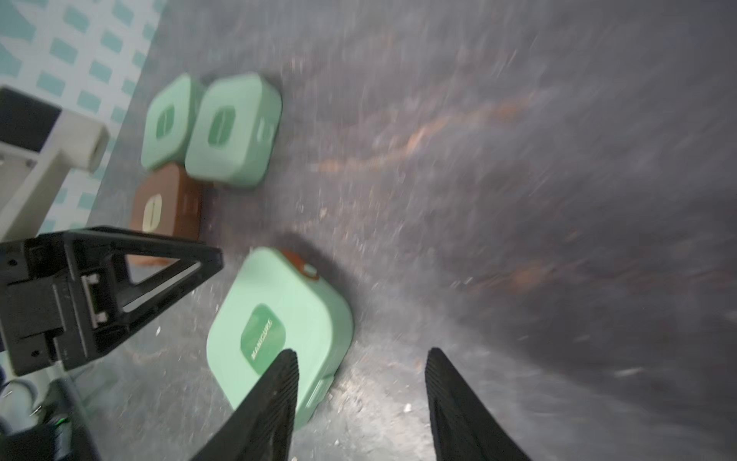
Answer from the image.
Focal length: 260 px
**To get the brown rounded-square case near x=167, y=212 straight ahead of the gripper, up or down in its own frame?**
Down

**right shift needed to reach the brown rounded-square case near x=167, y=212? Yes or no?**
No

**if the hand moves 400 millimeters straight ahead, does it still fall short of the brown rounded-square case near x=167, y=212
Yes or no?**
No

